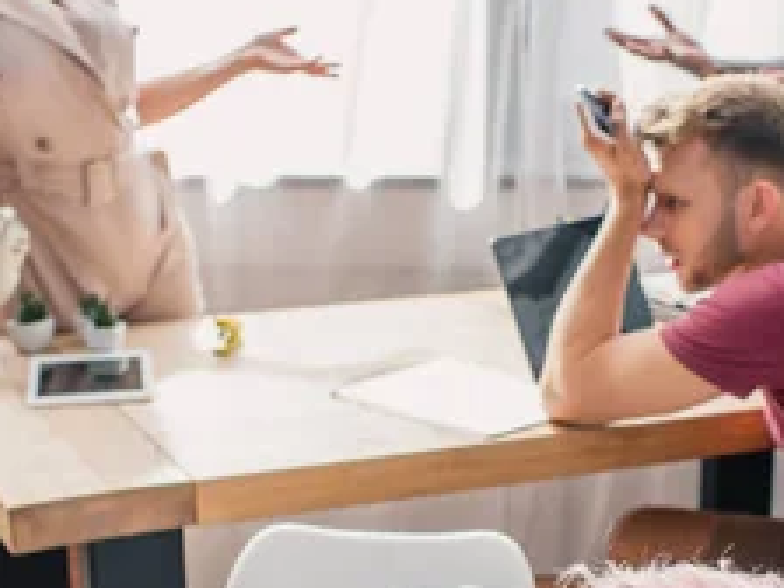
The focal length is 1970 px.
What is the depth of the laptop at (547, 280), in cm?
261.5
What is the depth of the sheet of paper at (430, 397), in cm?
256.1
